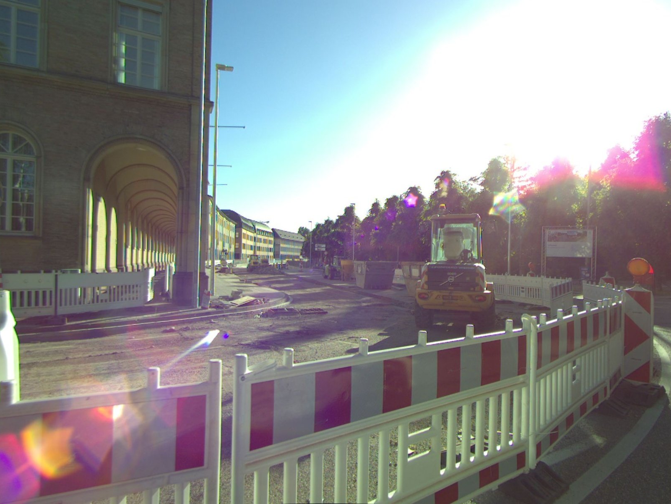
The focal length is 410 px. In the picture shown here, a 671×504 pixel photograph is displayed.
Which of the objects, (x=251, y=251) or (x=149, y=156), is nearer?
(x=149, y=156)

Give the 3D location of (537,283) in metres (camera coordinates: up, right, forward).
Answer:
(-1.03, 6.90, 14.16)

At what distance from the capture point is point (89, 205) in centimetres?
1196

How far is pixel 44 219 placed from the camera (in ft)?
35.8

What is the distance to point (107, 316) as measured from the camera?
9.61 meters

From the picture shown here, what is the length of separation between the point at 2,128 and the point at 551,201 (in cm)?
3008

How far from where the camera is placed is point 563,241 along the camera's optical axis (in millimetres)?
24361

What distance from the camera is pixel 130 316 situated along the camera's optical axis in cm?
968

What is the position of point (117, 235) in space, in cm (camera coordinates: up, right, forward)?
(75, -1065, 2003)

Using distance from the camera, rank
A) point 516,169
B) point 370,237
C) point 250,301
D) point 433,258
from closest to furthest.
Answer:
point 433,258
point 250,301
point 370,237
point 516,169

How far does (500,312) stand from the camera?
12.1 metres

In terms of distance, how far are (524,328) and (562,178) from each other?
959 inches

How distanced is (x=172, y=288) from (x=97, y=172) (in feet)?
15.5

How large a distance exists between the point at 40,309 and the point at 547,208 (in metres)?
29.0

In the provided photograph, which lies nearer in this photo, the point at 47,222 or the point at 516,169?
the point at 47,222

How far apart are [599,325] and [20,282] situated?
10.7 meters

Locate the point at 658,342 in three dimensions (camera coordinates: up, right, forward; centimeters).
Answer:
(-163, 608, 783)

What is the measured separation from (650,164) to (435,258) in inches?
830

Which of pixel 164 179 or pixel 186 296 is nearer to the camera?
pixel 186 296

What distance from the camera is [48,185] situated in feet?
36.0

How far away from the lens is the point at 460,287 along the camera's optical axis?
9.21m

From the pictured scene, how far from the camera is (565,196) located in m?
29.4

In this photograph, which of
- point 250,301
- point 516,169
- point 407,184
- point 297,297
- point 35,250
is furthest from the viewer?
point 516,169
